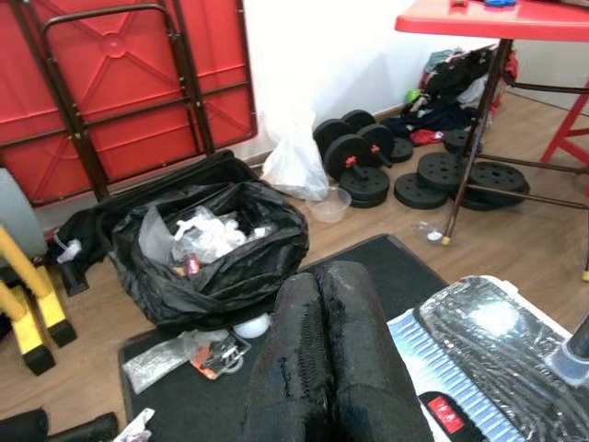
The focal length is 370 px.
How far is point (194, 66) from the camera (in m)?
1.187
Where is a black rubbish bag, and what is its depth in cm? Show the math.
Position in the image: (236, 287)
Endpoints: (122, 285), (306, 224)
Size in the image = √((306 - 122)² + (285 - 224)²) = 194 px
True size ≈ 48.2 cm
Distance from the camera = focal length · true size / size in the image = 370 · 48.2 / 194 = 91.9 cm
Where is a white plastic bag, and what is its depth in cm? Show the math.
Position in the image: (293, 168)
Endpoints: (282, 121), (299, 198)
Size in the image = √((299 - 282)² + (198 - 121)²) = 79 px
True size ≈ 30.1 cm
Distance from the camera = focal length · true size / size in the image = 370 · 30.1 / 79 = 141.0 cm
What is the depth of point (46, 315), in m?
1.037
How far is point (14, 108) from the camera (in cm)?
102.5
